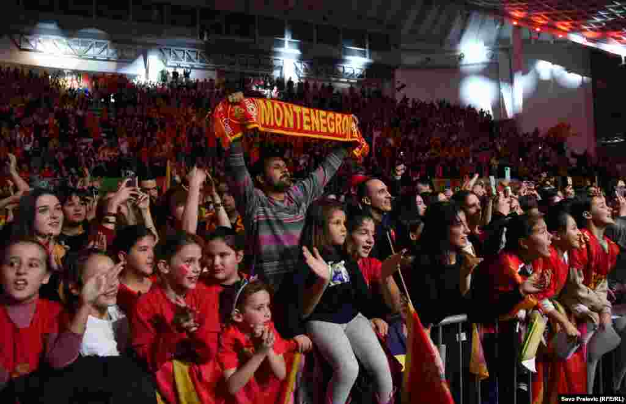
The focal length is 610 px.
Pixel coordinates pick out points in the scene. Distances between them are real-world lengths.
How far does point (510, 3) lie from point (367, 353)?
53.9ft

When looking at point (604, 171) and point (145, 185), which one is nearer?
point (145, 185)

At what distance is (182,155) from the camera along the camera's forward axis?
11.6 meters

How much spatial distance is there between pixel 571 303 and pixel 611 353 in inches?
24.0

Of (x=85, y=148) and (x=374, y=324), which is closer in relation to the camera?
(x=374, y=324)

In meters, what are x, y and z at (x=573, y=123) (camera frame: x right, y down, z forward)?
(10.30, -3.08, 24.11)

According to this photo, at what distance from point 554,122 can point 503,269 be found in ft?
73.6

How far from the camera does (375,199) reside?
4.27 m

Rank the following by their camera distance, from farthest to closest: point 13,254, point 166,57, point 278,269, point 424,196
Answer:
point 166,57
point 424,196
point 278,269
point 13,254

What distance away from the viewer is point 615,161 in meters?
22.5

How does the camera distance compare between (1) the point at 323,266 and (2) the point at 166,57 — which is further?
(2) the point at 166,57

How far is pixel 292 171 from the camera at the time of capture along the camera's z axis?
11.1m

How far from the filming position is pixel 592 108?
24.1m

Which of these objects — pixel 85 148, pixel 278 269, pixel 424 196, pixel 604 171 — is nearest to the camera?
pixel 278 269

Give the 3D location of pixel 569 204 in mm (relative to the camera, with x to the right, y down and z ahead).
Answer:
(2002, 21, 4766)

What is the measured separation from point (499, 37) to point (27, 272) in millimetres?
25551

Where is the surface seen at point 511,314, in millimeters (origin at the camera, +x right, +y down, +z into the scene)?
(1184, 673, 3643)

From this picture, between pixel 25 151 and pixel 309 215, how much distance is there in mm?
8334

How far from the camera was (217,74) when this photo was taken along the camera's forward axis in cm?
2208

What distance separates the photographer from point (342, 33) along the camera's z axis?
79.7 ft

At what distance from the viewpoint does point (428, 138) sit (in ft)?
59.0

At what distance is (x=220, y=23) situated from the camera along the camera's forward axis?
2203cm

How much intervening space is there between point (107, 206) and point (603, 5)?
15.1 metres
